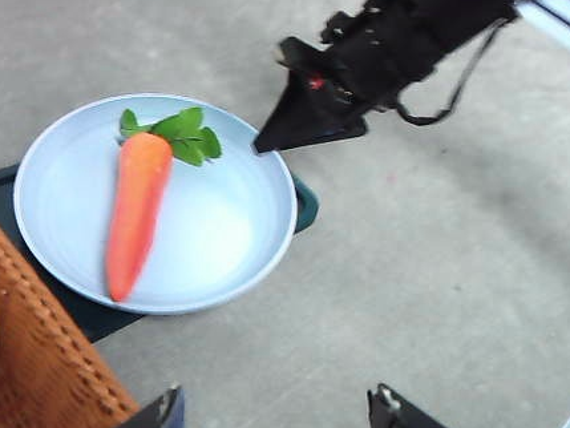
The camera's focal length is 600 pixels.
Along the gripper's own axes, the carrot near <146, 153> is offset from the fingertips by 106 mm left, 0 mm up and 375 mm forward.
